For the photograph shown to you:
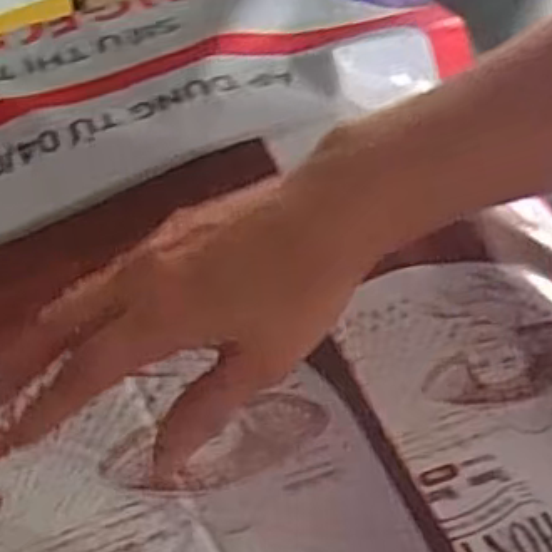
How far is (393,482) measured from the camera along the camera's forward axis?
545 millimetres

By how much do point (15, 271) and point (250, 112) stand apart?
0.209 metres

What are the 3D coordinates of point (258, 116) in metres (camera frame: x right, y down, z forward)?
(-0.014, -0.116, 0.698)

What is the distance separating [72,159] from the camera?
0.679 m

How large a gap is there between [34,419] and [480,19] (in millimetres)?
1944

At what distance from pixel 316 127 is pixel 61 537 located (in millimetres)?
351

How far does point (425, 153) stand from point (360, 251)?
0.128 feet

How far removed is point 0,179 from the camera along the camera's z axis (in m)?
0.678

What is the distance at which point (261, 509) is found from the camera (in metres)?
0.533

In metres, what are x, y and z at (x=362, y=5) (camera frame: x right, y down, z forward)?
(0.071, -0.230, 0.836)

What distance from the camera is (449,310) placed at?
0.618 m

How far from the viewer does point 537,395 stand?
0.582 m

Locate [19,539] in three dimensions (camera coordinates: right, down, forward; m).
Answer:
(-0.146, 0.151, 0.513)

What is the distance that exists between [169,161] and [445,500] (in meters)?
0.305

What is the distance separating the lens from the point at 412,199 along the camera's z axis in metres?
0.330

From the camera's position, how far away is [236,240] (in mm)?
327

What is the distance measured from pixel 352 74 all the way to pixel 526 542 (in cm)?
37.8

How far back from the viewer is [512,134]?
328 millimetres
